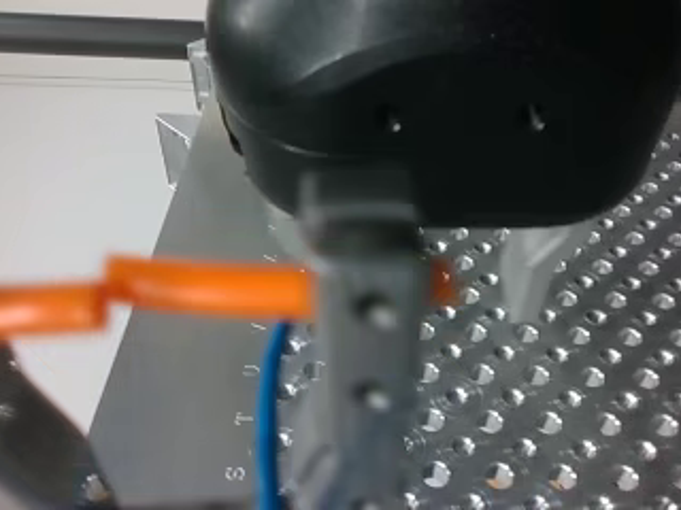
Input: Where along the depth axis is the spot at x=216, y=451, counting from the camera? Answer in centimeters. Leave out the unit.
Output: 20.9
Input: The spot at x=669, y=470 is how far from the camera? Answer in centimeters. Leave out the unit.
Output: 20.2
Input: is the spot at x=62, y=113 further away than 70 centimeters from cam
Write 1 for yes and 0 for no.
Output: 1
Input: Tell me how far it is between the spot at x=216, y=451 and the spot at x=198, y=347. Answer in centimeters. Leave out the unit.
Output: 4.5
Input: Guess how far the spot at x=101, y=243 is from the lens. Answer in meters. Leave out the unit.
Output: 1.338
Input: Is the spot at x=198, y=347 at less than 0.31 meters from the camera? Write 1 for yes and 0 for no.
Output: 1
